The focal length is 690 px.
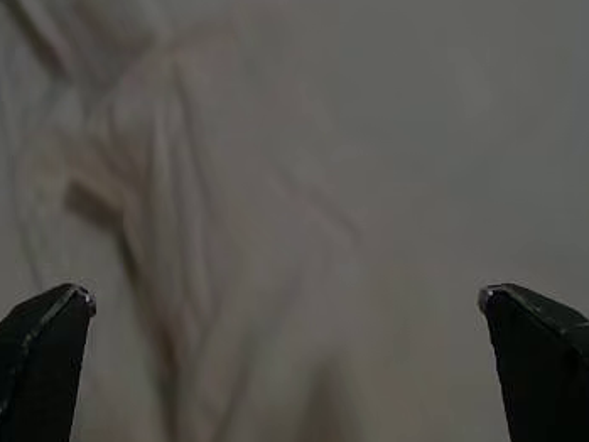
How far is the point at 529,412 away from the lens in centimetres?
9.9

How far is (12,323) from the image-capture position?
89 mm

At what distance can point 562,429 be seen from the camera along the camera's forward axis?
8.8cm

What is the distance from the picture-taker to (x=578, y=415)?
8.5 cm

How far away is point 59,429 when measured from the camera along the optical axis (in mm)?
94

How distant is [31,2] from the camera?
35.0cm
